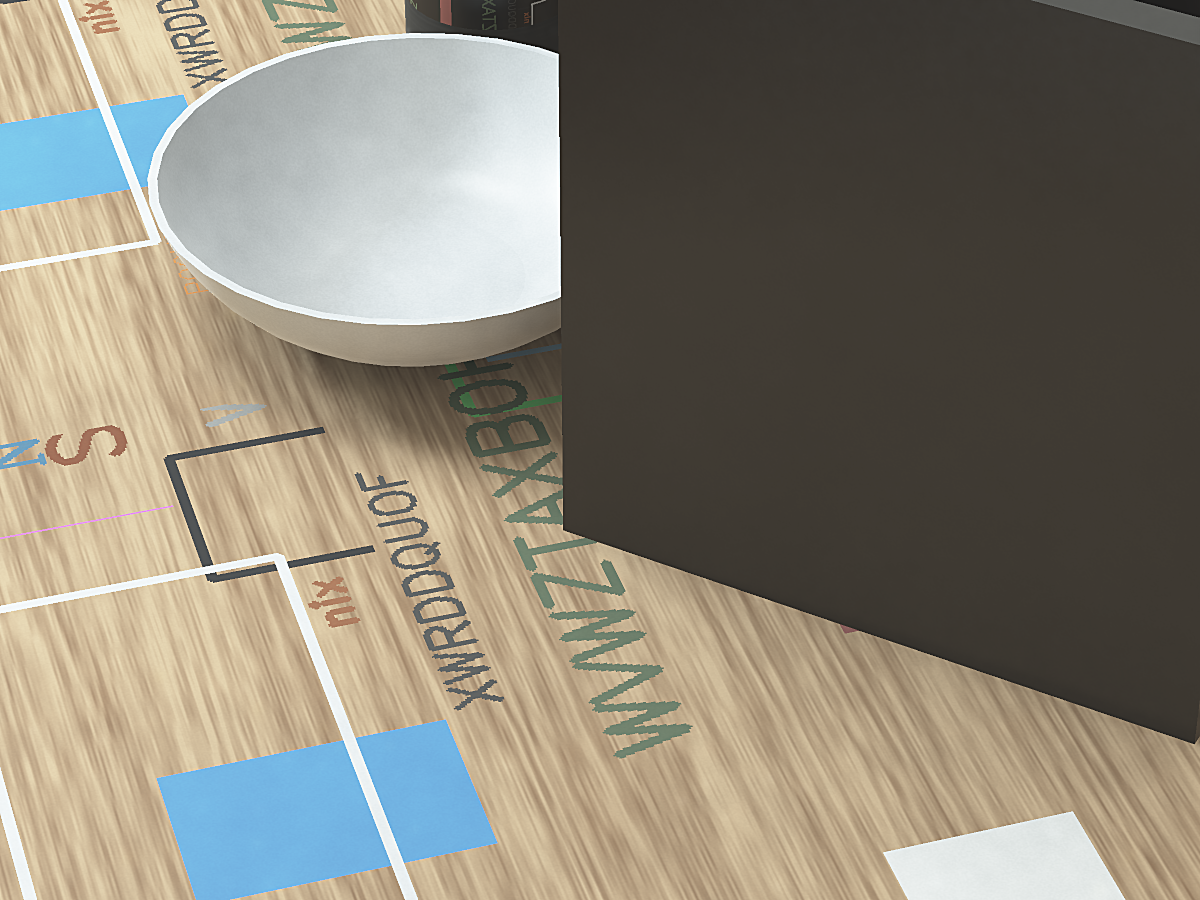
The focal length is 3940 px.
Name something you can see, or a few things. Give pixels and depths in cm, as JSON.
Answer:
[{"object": "bowl", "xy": [376, 196], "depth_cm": 130.0}]

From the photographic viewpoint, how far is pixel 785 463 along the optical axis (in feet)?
3.641

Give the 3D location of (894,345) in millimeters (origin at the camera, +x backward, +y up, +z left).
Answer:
(-1066, 28, -80)

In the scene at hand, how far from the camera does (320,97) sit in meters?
1.301

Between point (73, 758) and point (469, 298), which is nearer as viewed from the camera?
point (73, 758)

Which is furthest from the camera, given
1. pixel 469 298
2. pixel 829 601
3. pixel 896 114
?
pixel 469 298

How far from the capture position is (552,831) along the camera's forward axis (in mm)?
1064

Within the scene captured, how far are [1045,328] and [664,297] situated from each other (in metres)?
0.117

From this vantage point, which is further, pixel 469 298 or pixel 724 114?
pixel 469 298

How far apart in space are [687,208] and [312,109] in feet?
0.846

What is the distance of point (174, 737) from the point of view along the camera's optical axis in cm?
109.5

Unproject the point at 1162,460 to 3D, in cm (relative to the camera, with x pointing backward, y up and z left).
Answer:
(-104.3, -0.3, -14.9)

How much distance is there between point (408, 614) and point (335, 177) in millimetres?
214

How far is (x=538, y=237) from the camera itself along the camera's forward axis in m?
1.282

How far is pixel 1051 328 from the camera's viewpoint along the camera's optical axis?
3.402ft

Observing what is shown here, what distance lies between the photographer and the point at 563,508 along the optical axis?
1.163 m

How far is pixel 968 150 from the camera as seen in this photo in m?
1.018

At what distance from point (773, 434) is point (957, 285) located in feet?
0.283
